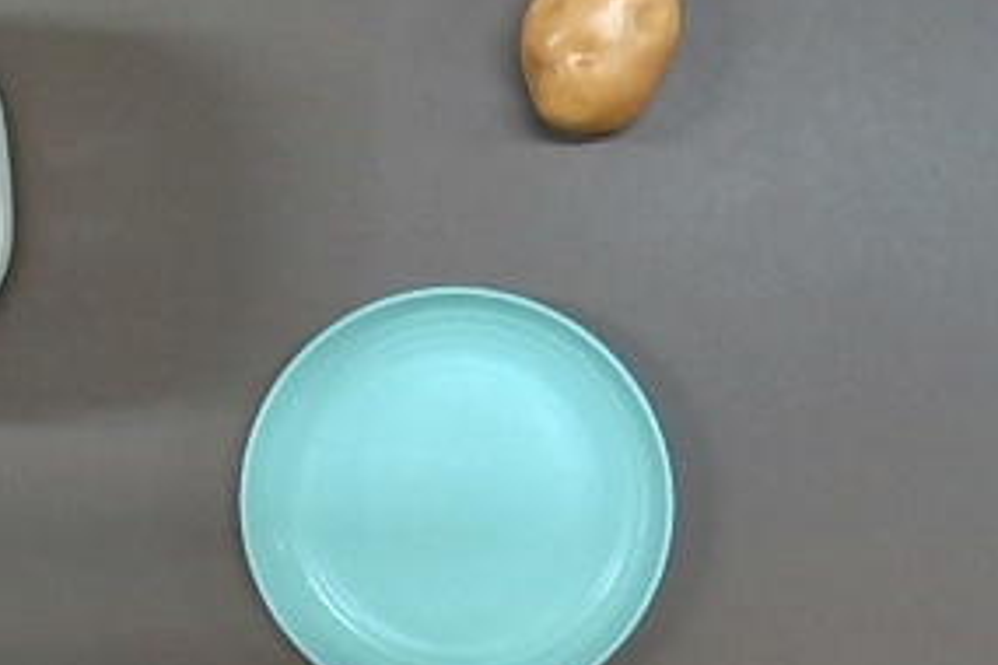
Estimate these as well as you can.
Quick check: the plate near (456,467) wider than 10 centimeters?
yes
